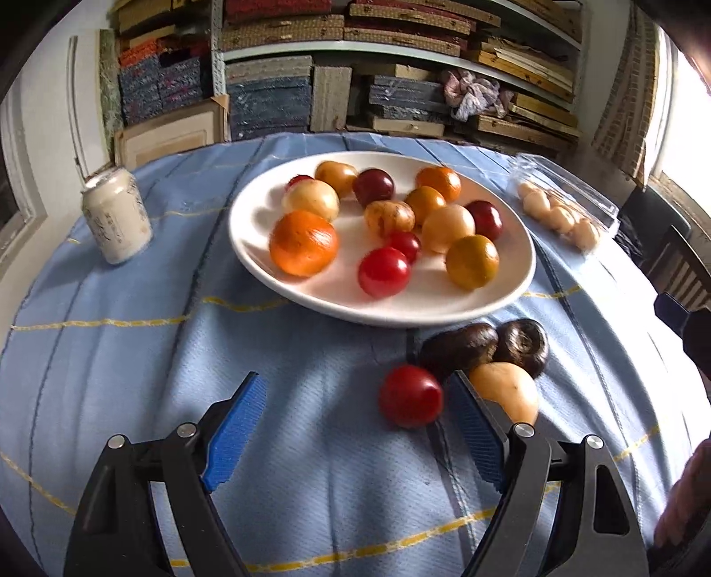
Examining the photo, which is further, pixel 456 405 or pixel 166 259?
pixel 166 259

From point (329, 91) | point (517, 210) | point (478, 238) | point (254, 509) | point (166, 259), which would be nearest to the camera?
point (254, 509)

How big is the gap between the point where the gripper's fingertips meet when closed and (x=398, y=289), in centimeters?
6.1

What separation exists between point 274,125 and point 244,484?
1.354 meters

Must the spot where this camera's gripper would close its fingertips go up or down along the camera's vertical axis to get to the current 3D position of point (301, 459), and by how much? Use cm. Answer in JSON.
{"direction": "down", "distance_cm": 4.1}

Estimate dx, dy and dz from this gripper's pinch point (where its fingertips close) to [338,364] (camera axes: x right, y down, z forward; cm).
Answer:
(-1.0, 0.0, 2.0)

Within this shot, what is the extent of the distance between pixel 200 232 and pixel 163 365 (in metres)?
0.148

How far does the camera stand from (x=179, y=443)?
62 millimetres

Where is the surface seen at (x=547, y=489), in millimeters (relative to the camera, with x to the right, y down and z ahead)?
(108, 107, 99)

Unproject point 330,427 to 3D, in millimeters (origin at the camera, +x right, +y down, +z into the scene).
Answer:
(-13, 63, 126)

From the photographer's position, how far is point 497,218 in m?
0.205

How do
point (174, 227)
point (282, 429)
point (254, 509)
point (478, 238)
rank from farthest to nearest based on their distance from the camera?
1. point (174, 227)
2. point (478, 238)
3. point (282, 429)
4. point (254, 509)

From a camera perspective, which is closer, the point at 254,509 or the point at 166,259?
the point at 254,509

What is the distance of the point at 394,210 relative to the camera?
0.192 metres

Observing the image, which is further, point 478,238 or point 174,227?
point 174,227

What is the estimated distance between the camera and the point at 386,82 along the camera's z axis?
3.063 feet

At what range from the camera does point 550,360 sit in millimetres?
159

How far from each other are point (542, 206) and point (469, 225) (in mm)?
209

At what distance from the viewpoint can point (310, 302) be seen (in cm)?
13.7

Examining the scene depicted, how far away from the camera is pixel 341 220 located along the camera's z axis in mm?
238

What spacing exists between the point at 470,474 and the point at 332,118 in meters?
1.365

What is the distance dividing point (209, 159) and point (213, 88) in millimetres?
921

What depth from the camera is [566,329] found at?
0.593ft

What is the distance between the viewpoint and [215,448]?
65mm

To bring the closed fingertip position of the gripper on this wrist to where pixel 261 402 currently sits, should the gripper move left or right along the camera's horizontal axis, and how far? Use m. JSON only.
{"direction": "left", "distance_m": 0.042}

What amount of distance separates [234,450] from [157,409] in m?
0.087

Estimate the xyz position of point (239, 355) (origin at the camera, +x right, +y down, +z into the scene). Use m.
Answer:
(-0.071, 0.032, 0.150)
